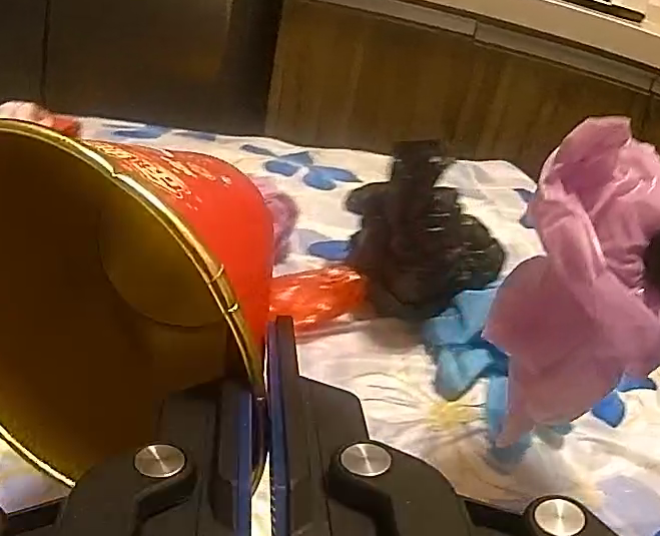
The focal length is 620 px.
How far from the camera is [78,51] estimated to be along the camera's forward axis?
93.7 centimetres

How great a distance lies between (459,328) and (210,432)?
0.212 meters

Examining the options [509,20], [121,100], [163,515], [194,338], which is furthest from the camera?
[121,100]

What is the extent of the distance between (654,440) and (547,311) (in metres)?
0.157

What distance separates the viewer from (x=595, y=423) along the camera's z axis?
290 mm

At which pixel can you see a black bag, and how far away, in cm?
(416, 236), 28.4 cm

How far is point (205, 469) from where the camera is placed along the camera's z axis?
0.284 ft

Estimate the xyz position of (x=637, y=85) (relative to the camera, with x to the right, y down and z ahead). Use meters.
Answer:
(0.479, -0.261, 0.836)

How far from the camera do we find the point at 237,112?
3.212 ft

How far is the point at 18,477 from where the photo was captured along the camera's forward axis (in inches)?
7.59

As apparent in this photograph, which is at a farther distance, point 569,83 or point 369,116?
point 369,116

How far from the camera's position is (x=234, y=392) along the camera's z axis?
10.3 centimetres

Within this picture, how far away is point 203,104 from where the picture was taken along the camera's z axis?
921 mm

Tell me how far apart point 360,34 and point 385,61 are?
0.059m

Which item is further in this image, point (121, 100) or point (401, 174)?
point (121, 100)

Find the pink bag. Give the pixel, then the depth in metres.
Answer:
[586,307], 0.178 metres

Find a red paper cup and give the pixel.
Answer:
[205,201]

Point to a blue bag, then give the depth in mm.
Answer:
(461,362), 287 mm

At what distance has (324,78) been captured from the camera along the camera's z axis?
0.981 m

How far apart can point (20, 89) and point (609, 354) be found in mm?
1116

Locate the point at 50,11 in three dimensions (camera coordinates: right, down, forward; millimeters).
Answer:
(-475, -433, 916)
